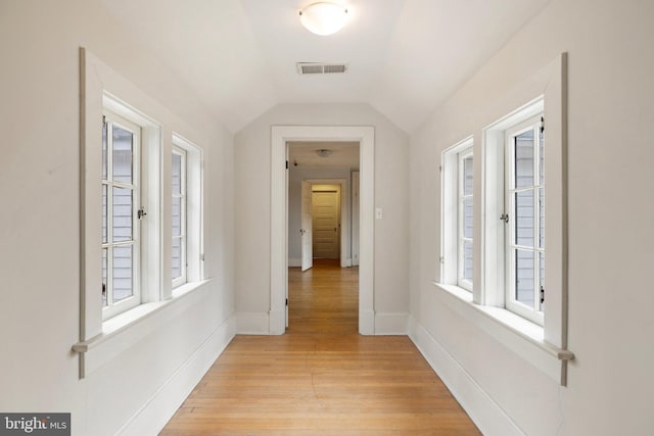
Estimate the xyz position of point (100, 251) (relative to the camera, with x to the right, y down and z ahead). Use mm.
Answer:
(-937, 140, 1555)

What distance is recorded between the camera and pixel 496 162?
2.18 m

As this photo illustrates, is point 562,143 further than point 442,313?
No

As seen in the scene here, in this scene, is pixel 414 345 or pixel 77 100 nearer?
pixel 77 100

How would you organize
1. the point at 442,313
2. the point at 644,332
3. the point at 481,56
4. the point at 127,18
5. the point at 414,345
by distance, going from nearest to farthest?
the point at 644,332
the point at 127,18
the point at 481,56
the point at 442,313
the point at 414,345

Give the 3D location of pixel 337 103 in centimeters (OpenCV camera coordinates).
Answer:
(11, -117, 383)

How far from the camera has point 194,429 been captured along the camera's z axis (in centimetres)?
213

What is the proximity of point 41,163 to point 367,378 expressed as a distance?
2447 millimetres

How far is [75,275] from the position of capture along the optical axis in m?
1.41

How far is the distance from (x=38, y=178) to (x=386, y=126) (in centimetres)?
317

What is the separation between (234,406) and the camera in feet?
7.85

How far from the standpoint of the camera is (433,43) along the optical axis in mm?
2232

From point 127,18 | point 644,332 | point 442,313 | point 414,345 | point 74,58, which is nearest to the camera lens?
point 644,332

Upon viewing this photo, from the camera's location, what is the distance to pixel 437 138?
9.89 feet

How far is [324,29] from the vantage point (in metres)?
2.15

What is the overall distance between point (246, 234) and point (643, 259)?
10.8 ft

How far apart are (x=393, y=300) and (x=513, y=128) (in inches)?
90.3

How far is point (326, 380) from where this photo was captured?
2.79 metres

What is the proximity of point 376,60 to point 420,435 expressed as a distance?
2.52 meters

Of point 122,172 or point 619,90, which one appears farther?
point 122,172

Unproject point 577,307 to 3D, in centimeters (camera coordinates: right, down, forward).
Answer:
(91, 33, 136)

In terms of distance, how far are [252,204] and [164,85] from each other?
183 cm

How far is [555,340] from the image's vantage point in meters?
1.46
